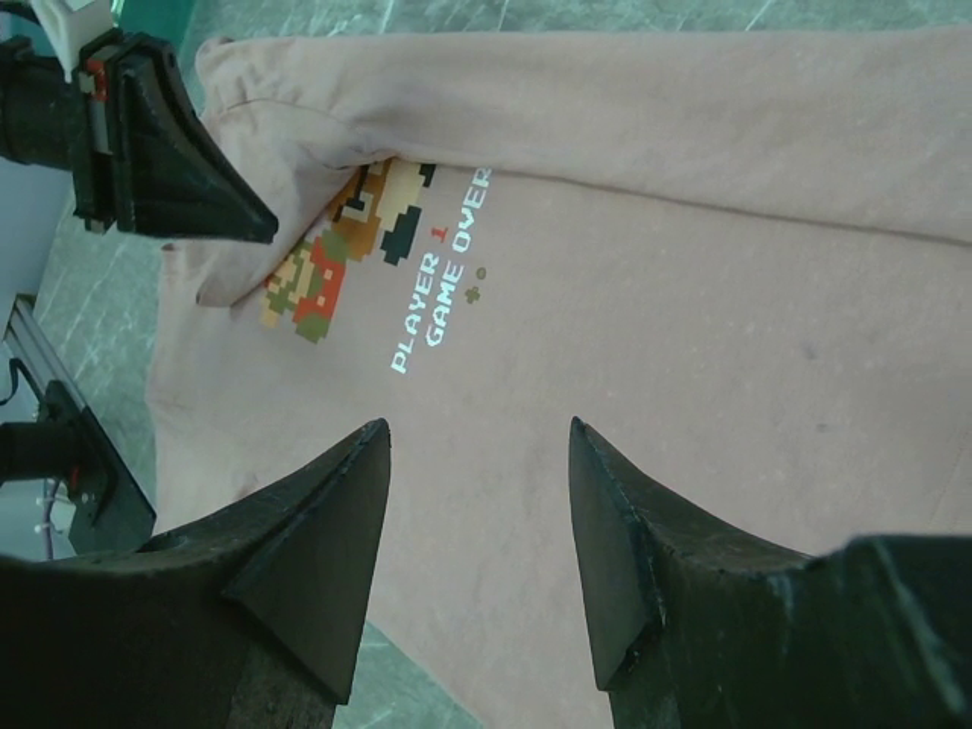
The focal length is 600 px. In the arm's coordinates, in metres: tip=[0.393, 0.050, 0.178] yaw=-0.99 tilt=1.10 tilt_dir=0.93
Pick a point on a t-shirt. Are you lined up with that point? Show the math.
T-shirt: pixel (693, 243)
Where the gripper would land, going straight down: (685, 432)
Gap right in the picture ≈ 0.008 m
Gap up in the picture ≈ 0.090 m
Picture right, in the arm's axes = (cos(yaw), sin(yaw)) = (cos(-0.99), sin(-0.99)) = (0.549, -0.836)
Picture up, in the arm's axes = (-sin(yaw), cos(yaw)) = (0.836, 0.549)
Move = gap right × picture right + gap up × picture up = 0.008 × (0.549, -0.836) + 0.090 × (0.836, 0.549) = (0.080, 0.043) m
Target = tip + move = (0.393, 0.050) + (0.080, 0.043) = (0.473, 0.093) m
Length of the move = √(0.080² + 0.043²) = 0.091 m
Lined up (within 0.02 m)? 0.091 ≥ 0.02, so no
